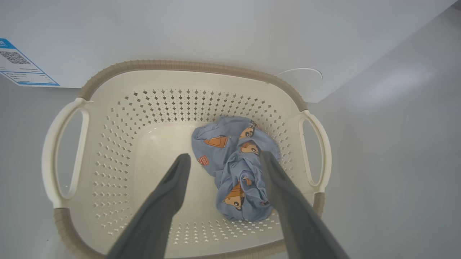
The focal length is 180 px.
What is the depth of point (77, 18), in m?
0.17
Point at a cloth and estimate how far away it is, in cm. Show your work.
Location: (229, 141)
Opposite edges: (222, 117), (264, 218)
Apparent size = sqrt((264 - 222)**2 + (218 - 117)**2) = 109 px
Actual size ~ 16.9 cm
Distance = focal length * actual size / apparent size = 180 * 16.9 / 109 = 27.9 cm
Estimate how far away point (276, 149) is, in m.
0.28
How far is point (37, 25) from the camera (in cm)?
17.1
